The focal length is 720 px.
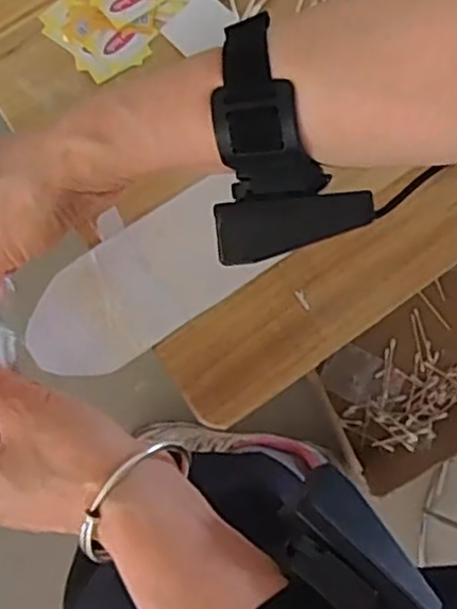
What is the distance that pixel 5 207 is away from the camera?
0.331 metres

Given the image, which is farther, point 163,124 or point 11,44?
point 11,44

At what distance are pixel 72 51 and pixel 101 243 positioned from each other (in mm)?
121

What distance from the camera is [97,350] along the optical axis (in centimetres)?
40.2

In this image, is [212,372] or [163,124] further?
[212,372]

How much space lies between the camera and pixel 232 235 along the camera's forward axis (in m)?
0.325

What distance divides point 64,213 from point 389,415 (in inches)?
24.96

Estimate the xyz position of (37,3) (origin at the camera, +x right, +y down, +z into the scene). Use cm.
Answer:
(-11.8, -18.6, 42.6)

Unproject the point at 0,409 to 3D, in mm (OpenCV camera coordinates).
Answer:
(-107, 48, 349)

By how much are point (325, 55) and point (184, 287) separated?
0.562ft

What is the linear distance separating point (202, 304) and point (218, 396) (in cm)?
5.1

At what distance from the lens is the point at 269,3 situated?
0.428 m

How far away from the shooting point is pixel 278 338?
40.8 centimetres

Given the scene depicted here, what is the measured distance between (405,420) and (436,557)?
0.490 ft

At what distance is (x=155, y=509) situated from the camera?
313mm

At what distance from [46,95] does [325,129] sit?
0.203 metres

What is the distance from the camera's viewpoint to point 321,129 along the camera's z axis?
28.9 centimetres

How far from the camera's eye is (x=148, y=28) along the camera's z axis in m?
0.425

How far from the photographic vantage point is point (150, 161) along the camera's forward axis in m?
0.317

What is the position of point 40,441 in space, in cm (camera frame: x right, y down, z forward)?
(-8.3, 5.9, 33.0)
